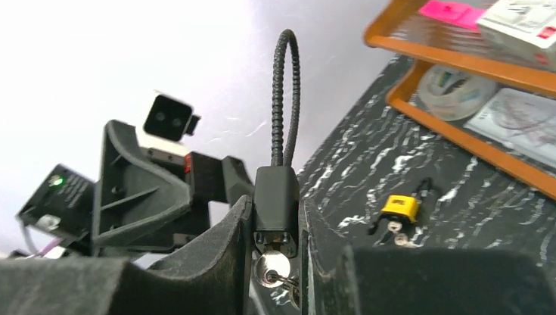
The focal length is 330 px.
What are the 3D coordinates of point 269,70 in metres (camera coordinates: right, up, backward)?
(-0.018, 0.202, -0.773)

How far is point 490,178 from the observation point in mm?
445

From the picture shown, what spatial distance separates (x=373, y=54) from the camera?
2.752ft

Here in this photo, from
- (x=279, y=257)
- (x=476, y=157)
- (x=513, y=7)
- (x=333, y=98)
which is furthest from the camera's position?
(x=333, y=98)

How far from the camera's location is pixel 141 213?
9.02 inches

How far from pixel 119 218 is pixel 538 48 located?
0.39m

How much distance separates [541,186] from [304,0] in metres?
0.60

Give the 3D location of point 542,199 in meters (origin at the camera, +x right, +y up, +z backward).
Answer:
(0.323, -0.051, -0.380)

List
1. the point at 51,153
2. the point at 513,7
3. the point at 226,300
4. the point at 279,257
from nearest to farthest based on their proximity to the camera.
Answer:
the point at 226,300 < the point at 279,257 < the point at 513,7 < the point at 51,153

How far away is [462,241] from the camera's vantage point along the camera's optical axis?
423 millimetres

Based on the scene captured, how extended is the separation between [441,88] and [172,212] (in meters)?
0.52

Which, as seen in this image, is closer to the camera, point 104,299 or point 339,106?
point 104,299

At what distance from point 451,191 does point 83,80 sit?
2.303 feet

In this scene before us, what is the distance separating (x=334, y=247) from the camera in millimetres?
83

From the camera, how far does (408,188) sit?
1.778 ft

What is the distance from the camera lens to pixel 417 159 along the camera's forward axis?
22.09 inches

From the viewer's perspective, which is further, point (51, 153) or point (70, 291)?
point (51, 153)

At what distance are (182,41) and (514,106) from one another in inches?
24.33

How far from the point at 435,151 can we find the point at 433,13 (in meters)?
0.22

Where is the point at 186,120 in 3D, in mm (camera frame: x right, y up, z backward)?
(-94, 39, -345)

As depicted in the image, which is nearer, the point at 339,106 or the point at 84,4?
the point at 84,4

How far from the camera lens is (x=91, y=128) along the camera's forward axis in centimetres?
69.7

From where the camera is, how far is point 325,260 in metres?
0.07
